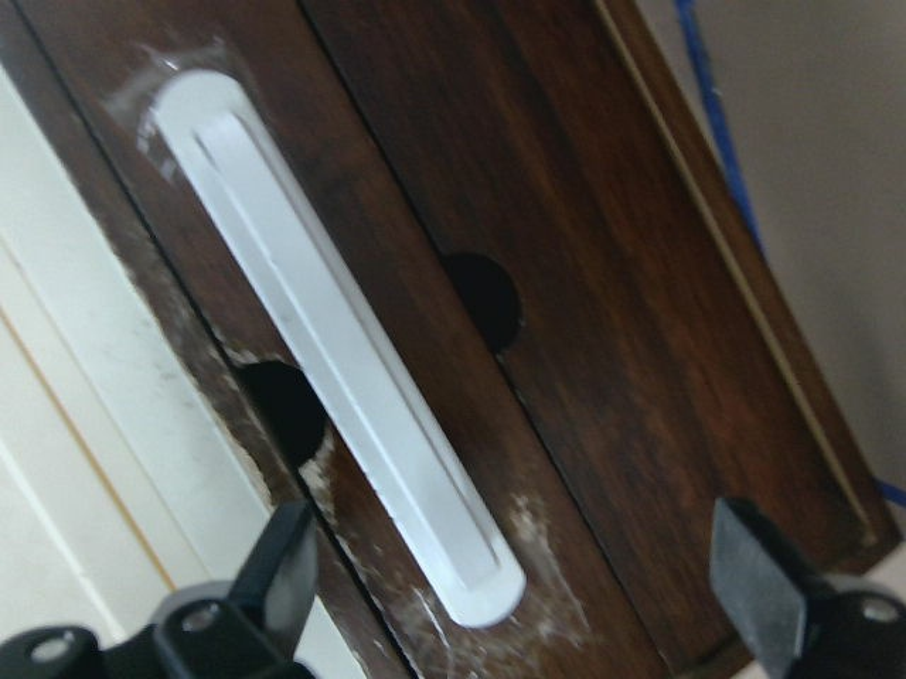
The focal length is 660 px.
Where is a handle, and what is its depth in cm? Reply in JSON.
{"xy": [234, 166], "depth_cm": 20.1}
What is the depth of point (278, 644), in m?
0.107
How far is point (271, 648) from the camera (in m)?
0.092
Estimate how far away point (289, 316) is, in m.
0.204
